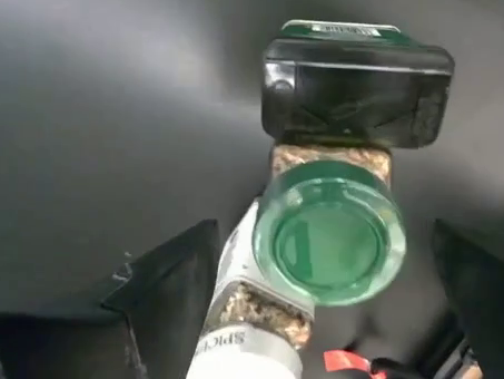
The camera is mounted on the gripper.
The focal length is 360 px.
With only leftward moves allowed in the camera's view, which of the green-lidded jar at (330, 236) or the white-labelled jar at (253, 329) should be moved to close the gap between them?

the green-lidded jar

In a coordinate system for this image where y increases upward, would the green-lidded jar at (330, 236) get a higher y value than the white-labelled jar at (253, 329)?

yes

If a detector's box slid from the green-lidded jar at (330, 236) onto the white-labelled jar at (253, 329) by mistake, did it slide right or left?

left

